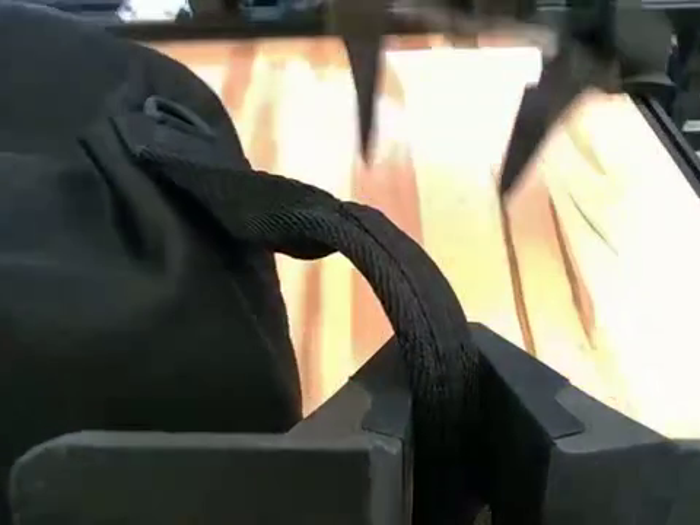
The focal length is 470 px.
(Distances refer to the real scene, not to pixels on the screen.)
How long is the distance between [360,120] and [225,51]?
0.30 m

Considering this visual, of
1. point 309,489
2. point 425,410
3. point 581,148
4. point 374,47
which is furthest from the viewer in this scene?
point 581,148

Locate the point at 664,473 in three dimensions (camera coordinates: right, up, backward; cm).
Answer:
(2.3, -1.6, -3.3)

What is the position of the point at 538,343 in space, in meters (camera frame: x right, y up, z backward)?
(0.102, -0.044, -0.246)

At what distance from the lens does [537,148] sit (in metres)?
0.26

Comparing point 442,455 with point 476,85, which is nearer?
point 442,455

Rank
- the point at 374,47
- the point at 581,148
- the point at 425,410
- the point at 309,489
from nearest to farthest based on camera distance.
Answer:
the point at 309,489
the point at 425,410
the point at 374,47
the point at 581,148

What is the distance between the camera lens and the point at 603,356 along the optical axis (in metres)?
0.24

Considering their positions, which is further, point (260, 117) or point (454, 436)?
point (260, 117)

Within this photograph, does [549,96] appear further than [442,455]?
Yes

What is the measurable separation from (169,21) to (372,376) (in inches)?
20.34

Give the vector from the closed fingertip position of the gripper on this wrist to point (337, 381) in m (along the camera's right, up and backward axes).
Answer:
(-0.025, -0.040, -0.130)

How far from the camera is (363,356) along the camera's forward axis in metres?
0.25

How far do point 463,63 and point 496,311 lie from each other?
29.9cm

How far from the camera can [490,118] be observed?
15.36 inches

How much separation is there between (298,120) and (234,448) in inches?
15.28

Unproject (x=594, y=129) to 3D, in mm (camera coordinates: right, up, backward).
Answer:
(204, 111, -377)

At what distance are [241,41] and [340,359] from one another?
39.3 cm

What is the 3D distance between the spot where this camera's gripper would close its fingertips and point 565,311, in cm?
18.2

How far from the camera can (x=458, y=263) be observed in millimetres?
286

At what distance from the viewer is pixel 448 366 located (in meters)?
0.08

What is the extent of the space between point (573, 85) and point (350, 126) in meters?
0.19

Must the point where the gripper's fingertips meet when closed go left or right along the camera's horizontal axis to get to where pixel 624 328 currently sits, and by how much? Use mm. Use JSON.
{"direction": "right", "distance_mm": 133}

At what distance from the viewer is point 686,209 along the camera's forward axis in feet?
1.01

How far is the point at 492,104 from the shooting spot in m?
0.41

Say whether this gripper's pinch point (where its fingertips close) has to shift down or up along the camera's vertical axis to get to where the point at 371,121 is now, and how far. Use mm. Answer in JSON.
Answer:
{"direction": "up", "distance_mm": 96}

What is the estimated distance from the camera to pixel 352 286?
11.03 inches
